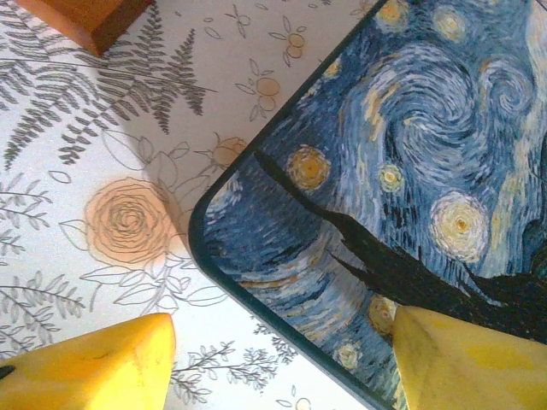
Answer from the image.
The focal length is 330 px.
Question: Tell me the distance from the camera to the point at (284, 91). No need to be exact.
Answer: Looks like 0.19 m.

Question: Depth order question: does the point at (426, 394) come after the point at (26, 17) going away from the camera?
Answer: no

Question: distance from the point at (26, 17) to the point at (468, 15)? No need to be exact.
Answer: Around 0.19 m.

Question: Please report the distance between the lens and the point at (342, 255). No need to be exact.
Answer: Depth: 0.09 m.

